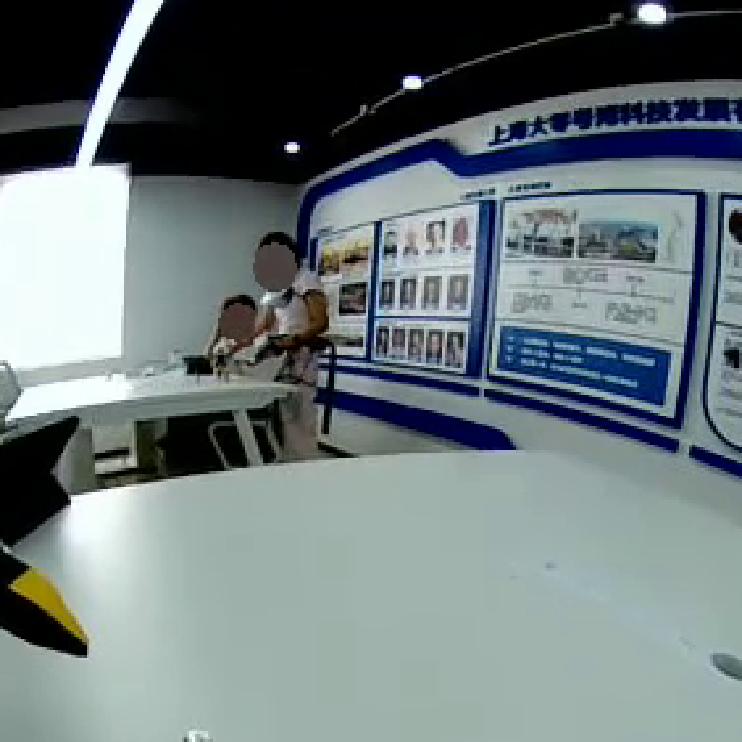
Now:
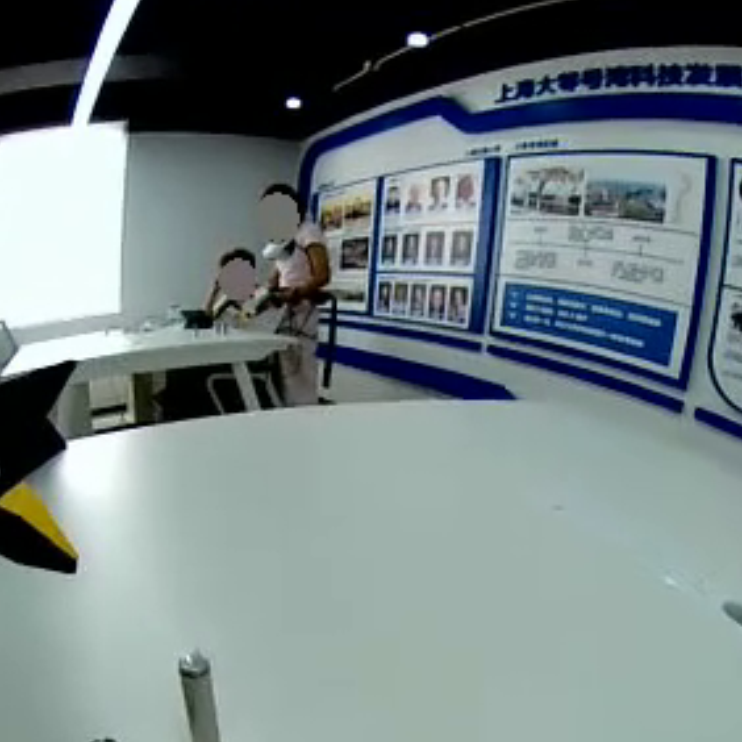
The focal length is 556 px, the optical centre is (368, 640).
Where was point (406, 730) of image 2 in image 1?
out of view
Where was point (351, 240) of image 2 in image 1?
[349, 285]
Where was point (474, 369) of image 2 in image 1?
[472, 414]
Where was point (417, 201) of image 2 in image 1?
[413, 245]
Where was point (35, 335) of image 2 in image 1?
[39, 377]
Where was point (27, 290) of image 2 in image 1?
[31, 333]
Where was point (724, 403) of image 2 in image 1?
[719, 441]
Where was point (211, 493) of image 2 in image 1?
[212, 555]
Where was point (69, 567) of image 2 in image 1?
[80, 650]
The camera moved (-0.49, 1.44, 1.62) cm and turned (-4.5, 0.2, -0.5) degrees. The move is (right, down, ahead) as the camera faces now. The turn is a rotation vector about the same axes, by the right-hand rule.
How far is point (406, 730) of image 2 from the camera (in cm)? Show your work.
Same point in image 1: out of view, so can't triangulate
Estimated depth ≈ 25.5 cm
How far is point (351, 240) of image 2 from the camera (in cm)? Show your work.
Same point in image 1: (349, 285)
Lens distortion: too large to triangulate
Estimated depth ≈ 330.8 cm
